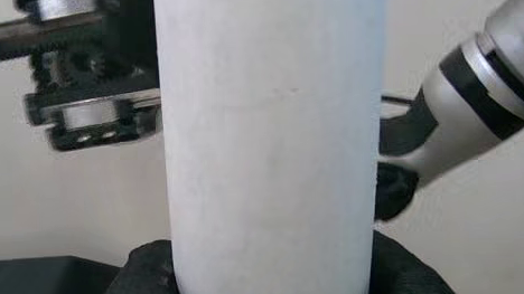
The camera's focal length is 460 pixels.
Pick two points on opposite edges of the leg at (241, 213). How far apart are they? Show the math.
Actual size ~ 3.1 cm
Edge pixels: (170, 213), (373, 213)
Size in the image = 373 - 170 = 203 px
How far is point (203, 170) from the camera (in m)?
0.065
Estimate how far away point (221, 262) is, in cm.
6.7
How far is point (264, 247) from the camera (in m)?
0.065
